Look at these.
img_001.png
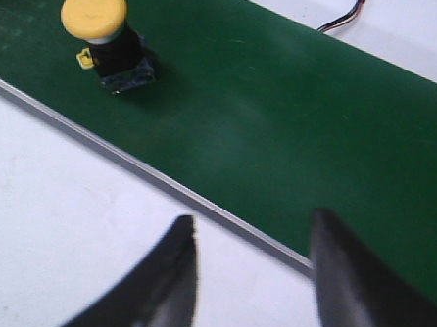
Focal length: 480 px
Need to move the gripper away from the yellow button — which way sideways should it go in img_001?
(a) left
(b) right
b
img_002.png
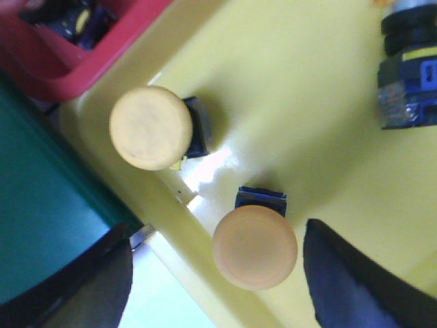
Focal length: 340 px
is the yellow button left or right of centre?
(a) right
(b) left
b
